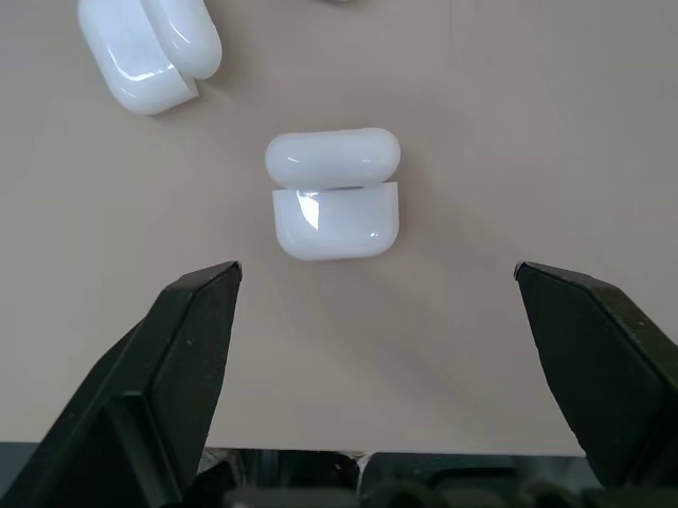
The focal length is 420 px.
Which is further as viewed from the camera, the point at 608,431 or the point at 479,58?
the point at 479,58

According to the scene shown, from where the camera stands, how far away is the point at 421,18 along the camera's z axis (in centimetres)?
16.1

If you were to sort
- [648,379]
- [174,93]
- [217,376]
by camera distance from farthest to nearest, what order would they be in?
[174,93]
[217,376]
[648,379]

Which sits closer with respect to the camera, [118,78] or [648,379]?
[648,379]

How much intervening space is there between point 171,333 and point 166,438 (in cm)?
1.5

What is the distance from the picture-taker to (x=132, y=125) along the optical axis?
16.6 centimetres

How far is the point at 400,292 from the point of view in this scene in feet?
0.561

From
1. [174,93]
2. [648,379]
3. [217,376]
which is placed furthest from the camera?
[174,93]

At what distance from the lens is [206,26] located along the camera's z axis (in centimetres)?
14.1

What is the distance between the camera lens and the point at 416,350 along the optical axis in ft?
0.552

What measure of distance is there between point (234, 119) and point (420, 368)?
0.125m

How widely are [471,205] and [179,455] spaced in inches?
5.52

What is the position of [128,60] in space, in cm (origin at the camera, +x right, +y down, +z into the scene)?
(-7.4, -6.9, 14.6)

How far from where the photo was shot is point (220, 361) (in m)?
0.086

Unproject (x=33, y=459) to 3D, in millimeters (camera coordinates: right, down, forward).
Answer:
(-39, 26, 52)

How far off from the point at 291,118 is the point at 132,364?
5.01 inches

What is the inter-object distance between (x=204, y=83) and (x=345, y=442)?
161mm

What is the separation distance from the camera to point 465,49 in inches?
6.43

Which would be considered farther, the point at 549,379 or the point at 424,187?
the point at 424,187

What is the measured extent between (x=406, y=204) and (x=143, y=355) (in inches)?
5.03

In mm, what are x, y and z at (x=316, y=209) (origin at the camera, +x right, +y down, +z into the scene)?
(-9, -18, 157)

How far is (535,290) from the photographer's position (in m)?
0.093

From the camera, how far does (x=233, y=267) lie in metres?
0.096
